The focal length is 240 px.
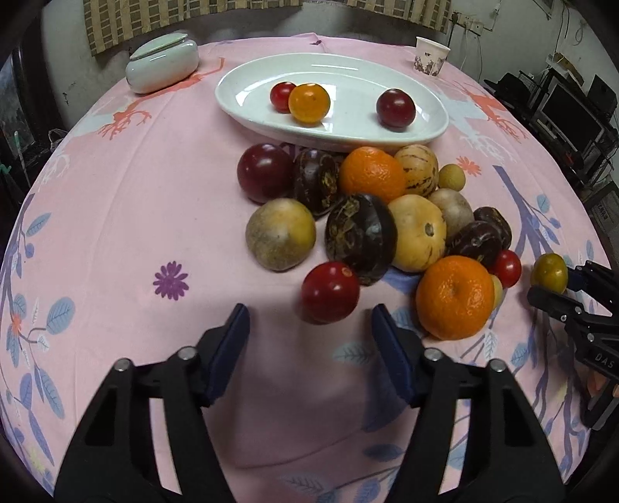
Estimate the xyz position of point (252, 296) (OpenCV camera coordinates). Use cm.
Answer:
(-3.2, 2.9, 12.9)

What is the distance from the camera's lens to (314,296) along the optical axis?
4.22 inches

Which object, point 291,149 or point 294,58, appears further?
point 294,58

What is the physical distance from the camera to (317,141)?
15.9cm

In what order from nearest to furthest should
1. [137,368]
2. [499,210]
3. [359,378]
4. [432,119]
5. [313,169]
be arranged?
[137,368] → [359,378] → [313,169] → [499,210] → [432,119]

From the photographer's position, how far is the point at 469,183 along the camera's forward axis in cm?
19.3

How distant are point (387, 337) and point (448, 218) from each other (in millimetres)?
93

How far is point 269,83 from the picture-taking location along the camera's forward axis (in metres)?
0.25

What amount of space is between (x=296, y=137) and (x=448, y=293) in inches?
5.50

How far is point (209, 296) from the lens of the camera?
0.416ft

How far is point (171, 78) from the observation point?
26.7cm

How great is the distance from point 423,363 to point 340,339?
0.181ft

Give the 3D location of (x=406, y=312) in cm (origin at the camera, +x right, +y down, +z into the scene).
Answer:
(5.7, 4.0, 12.8)

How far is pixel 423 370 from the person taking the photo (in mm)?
70

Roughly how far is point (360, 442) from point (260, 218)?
13.2 cm

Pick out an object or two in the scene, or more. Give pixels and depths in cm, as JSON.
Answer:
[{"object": "red tomato", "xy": [331, 292], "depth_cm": 10.5}]

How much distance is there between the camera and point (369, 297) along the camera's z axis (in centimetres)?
13.2

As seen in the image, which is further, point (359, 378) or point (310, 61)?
point (310, 61)
